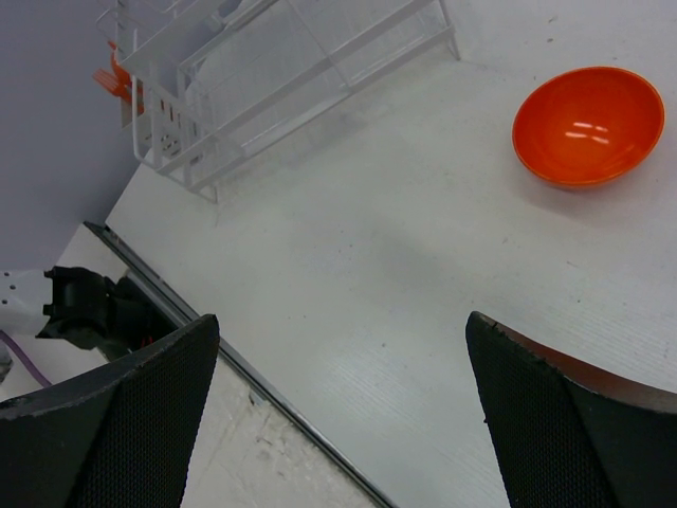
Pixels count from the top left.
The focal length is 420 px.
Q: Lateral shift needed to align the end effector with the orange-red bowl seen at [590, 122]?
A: 22.0 cm right
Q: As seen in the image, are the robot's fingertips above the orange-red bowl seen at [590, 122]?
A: no
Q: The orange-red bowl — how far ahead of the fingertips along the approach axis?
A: 25.0 cm
